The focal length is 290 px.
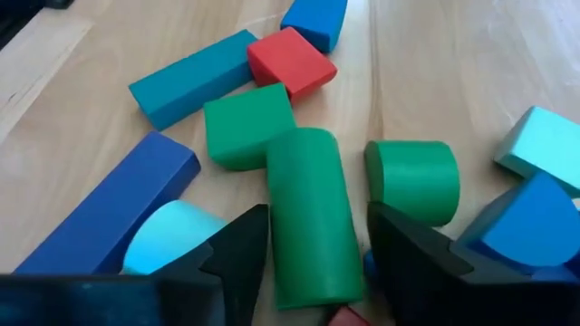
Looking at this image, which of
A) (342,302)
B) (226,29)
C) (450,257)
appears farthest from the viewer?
(226,29)

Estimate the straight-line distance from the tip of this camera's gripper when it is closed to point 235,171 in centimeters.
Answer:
4.1

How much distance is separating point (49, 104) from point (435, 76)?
0.19 meters

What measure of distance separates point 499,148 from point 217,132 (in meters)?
0.12

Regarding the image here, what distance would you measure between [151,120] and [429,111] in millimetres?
129

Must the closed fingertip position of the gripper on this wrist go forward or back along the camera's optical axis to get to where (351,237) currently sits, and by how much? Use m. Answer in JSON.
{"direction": "back", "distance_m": 0.018}

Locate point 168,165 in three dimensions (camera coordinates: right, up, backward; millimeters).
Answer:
(-47, 0, -112)

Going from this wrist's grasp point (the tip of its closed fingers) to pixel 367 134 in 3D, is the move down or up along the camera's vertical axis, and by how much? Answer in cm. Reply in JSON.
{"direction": "up", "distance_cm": 3.2}

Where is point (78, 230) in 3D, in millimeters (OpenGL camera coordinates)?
(-72, -22, -99)

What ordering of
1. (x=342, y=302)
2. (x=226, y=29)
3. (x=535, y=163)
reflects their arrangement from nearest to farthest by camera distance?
1. (x=342, y=302)
2. (x=535, y=163)
3. (x=226, y=29)

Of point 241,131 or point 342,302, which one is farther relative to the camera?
point 241,131

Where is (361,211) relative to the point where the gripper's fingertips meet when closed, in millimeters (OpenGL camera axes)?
(17, 0, -6)

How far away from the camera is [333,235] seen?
0.286ft

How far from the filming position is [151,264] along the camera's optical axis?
91 mm

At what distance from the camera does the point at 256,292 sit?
3.48 inches

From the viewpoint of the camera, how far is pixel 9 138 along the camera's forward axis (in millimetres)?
133

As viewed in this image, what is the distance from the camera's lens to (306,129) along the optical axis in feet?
0.34

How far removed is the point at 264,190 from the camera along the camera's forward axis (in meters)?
0.12

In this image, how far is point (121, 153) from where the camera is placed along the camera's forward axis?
0.13 meters

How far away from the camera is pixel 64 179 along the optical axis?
123mm

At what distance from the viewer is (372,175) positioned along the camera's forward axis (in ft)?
0.38

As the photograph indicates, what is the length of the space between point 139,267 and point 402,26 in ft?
0.58

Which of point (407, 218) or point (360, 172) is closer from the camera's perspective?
point (407, 218)

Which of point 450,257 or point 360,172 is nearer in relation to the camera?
point 450,257

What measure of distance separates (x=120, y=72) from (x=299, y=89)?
0.10 meters

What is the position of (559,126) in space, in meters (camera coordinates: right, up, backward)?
(0.107, 0.015, -0.116)
